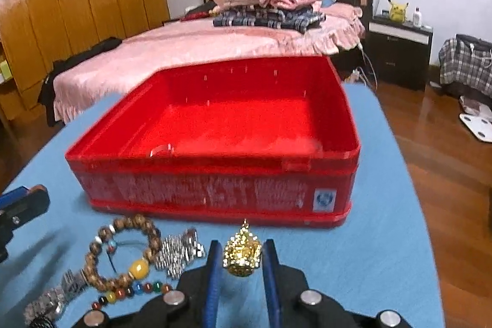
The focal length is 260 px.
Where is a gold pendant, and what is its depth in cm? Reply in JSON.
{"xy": [242, 249], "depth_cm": 12.4}
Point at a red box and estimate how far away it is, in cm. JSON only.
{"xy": [258, 139], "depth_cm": 29.8}
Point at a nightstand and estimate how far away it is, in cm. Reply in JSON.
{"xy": [398, 49], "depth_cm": 142.6}
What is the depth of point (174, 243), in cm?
19.7
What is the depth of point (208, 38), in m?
1.096
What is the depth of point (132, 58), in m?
1.024
